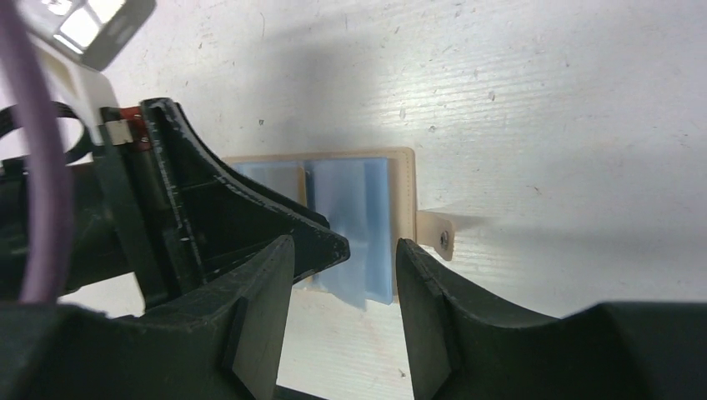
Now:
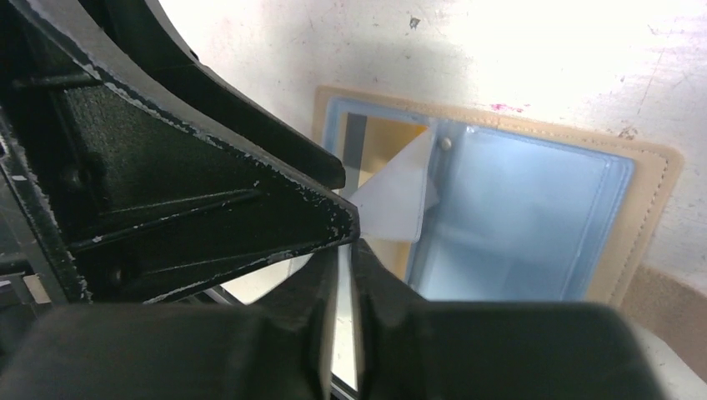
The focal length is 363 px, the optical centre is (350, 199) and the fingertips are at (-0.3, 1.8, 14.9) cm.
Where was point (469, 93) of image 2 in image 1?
[308, 145]
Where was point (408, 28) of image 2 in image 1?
[259, 126]
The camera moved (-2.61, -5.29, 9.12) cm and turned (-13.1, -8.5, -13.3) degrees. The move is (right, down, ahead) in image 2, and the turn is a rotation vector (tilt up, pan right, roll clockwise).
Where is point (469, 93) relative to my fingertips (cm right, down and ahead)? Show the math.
In image 1: (308, 145)
Lens distortion: small
With the camera's turn undone = (308, 145) rotated by (13.1, 8.5, 13.3) degrees = (385, 54)
Shift in x = 385 - 469 = -84 px
Pixels from centre = 385 - 350 = 35 px
Depth = (focal length * move right - pixels from centre * move ahead) / shift = (363 * (-2.61) - 35 * 9.12) / (-84) = (-947.43 - 319.2) / (-84) = -1266.63 / (-84) = 15.1 cm
Right of the camera = (x - centre x) * depth / focal length = (469 - 350) * 15.1 / 363 = 5.0 cm
Down from the camera = (y - centre y) * depth / focal length = (93 - 199) * 15.1 / 363 = -4.4 cm
From the fingertips = (right, down, depth) - fingertips = (5.0, -4.4, 15.1) - (-0.3, 1.8, 14.9) = (5.3, -6.2, 0.2) cm
Between the fingers? no
